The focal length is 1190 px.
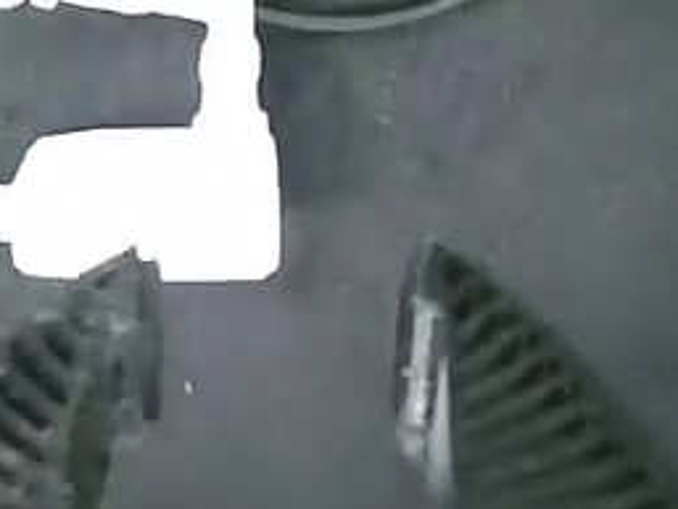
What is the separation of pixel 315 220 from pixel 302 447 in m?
0.05

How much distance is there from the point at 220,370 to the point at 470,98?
0.08m

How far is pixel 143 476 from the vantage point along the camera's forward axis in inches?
10.53

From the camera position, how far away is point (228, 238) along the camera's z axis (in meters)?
0.22

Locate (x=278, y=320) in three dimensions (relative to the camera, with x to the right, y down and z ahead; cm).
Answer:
(-1.3, 1.4, 25.4)

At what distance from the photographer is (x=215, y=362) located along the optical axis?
0.842 feet

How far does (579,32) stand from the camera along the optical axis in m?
0.23

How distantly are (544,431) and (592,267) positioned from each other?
153 millimetres

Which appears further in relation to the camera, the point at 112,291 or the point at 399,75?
the point at 399,75

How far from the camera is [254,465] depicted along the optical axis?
0.880 feet

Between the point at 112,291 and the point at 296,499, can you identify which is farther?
the point at 296,499

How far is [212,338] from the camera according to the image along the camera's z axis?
25.4 cm

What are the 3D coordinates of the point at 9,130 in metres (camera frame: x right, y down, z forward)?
(-0.065, -0.024, 0.231)

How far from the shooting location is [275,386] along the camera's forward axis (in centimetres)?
26.1

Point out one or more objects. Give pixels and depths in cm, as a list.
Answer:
- white angled plug (135, 201): 22.0 cm

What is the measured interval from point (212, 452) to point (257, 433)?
0.035 feet

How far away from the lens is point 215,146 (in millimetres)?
216

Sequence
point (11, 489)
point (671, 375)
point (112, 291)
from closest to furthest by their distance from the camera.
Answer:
point (11, 489), point (112, 291), point (671, 375)
